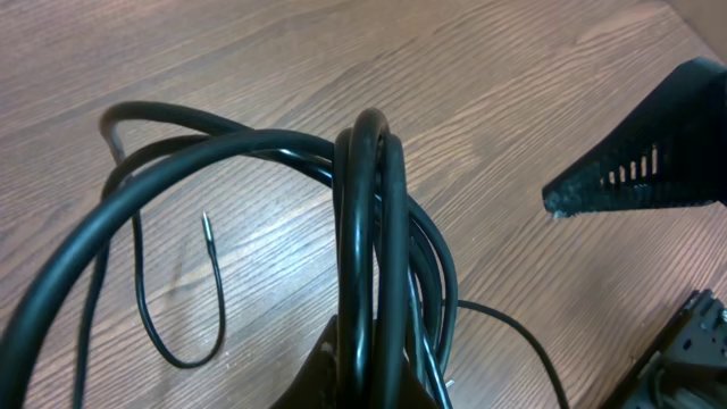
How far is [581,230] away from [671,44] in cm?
42.4

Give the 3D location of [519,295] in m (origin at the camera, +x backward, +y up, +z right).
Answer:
(-0.420, -0.104, 0.177)

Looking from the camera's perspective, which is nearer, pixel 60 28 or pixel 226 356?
pixel 226 356

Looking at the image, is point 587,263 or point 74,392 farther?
point 587,263

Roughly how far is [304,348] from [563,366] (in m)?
0.285

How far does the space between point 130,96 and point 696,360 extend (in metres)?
0.696

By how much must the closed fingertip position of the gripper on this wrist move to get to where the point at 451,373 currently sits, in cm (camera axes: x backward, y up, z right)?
(-28.1, -13.9, 9.0)

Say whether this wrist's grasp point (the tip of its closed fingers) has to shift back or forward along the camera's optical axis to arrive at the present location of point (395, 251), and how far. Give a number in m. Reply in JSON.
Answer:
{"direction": "back", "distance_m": 0.026}

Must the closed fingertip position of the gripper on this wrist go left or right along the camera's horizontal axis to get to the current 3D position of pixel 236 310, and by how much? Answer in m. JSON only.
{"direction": "left", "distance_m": 0.121}

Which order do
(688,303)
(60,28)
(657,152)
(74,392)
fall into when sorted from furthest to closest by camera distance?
(688,303) → (60,28) → (74,392) → (657,152)

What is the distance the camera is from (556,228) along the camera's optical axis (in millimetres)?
458

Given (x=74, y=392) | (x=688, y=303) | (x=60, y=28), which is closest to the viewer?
(x=74, y=392)

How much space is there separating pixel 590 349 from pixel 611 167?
0.344m

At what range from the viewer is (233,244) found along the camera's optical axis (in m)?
0.369

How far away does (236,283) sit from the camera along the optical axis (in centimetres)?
35.9

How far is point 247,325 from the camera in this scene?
1.147 feet

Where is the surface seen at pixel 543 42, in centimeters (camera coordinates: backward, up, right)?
(-55.7, 24.7, 27.2)

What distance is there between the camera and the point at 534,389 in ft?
1.280

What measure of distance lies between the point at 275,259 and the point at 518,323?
27.4cm

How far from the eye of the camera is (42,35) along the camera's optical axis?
393 mm

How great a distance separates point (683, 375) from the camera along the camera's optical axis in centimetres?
37.2

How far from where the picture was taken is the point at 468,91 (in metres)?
0.496

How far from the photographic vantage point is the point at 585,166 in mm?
166

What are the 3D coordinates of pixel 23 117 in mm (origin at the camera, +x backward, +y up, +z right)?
(-363, 87, -339)

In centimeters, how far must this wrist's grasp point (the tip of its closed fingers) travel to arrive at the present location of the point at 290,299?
28.6

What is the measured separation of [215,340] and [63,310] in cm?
13.2
